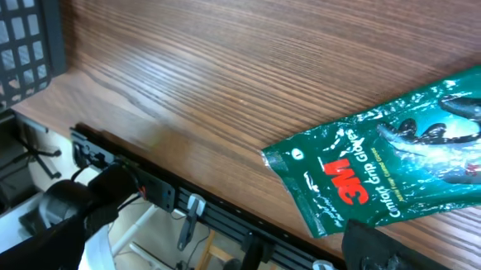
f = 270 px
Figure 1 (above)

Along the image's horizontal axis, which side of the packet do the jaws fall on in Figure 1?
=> Left
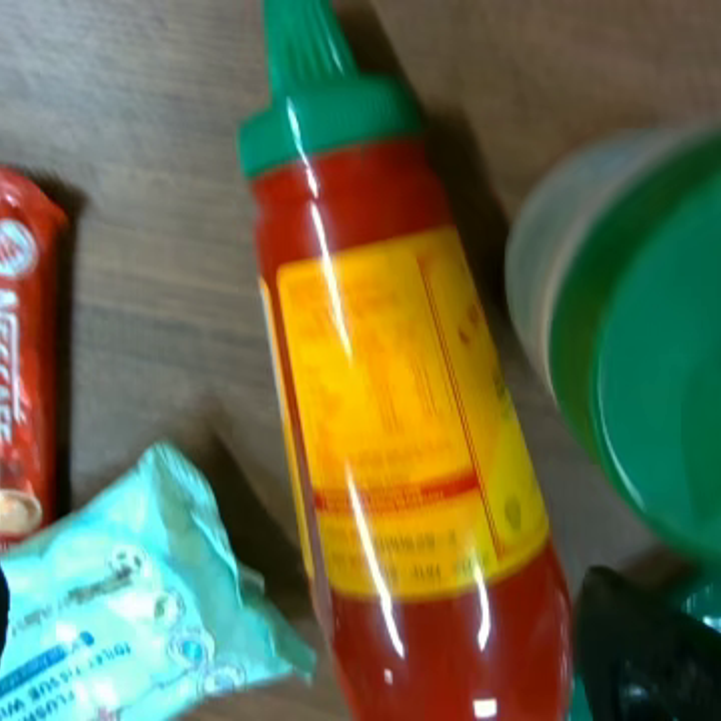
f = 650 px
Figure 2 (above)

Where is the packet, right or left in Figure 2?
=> Left
